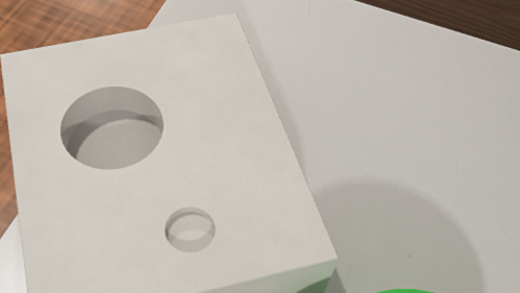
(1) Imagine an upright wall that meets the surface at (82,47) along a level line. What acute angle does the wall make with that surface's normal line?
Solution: approx. 0 degrees
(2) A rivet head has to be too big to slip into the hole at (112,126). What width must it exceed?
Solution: approx. 2 inches
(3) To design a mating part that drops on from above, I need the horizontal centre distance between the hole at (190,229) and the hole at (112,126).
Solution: approx. 3 inches
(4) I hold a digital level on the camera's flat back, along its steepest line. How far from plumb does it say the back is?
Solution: approx. 55 degrees
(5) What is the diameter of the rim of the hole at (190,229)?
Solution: approx. 1 inch
